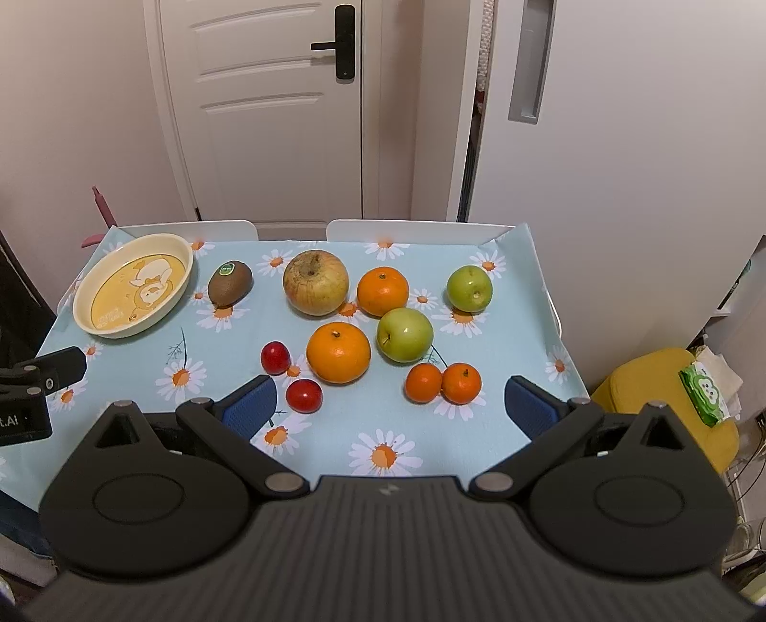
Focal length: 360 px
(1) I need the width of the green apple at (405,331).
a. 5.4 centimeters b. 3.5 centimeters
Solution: a
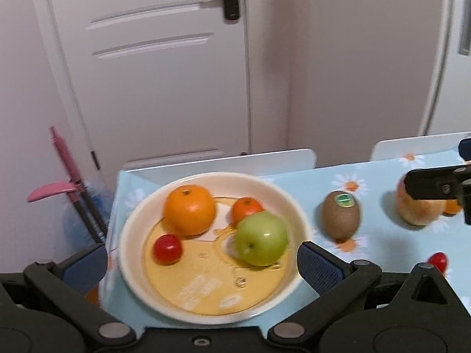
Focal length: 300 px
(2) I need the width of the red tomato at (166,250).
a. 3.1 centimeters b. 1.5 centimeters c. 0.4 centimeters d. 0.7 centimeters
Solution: a
